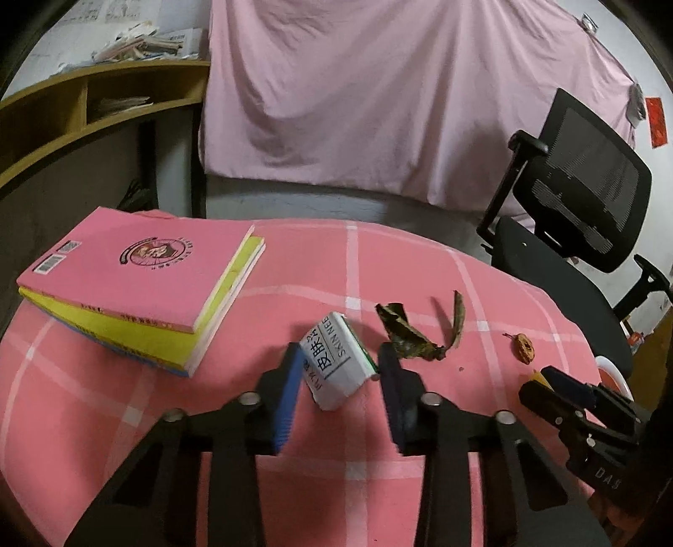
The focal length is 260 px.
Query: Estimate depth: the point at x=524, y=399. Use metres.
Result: 0.131 meters.
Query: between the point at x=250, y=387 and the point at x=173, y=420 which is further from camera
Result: The point at x=250, y=387.
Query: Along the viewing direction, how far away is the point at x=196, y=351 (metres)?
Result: 0.108 meters.
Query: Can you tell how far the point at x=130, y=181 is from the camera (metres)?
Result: 0.792 meters.
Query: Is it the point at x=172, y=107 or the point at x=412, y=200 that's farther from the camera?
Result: The point at x=412, y=200.
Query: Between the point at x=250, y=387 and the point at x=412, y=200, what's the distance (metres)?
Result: 0.926 meters.
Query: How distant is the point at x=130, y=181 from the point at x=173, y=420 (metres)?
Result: 1.233 meters.
